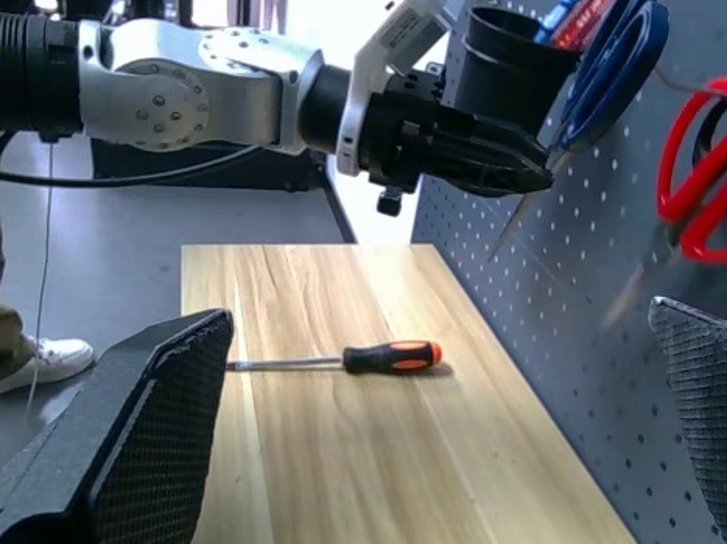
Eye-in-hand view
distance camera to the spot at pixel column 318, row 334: 56.4 centimetres
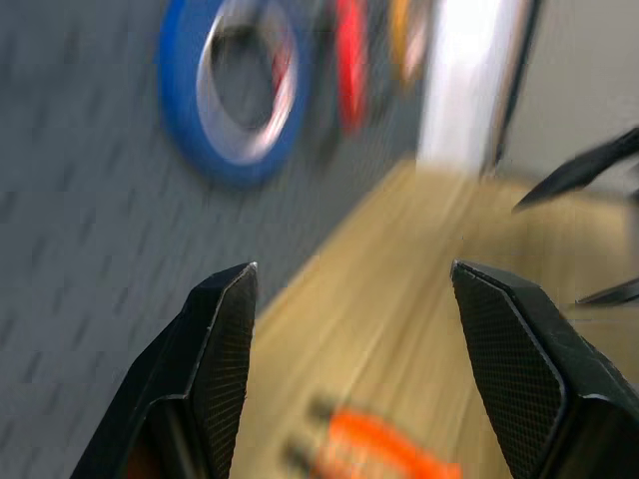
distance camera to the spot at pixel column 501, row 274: 8.7 centimetres
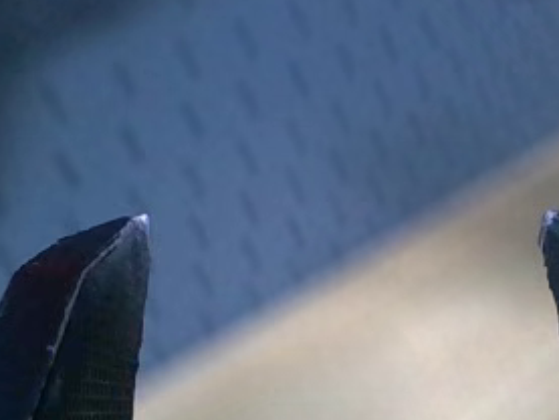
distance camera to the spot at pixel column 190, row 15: 27.4 centimetres
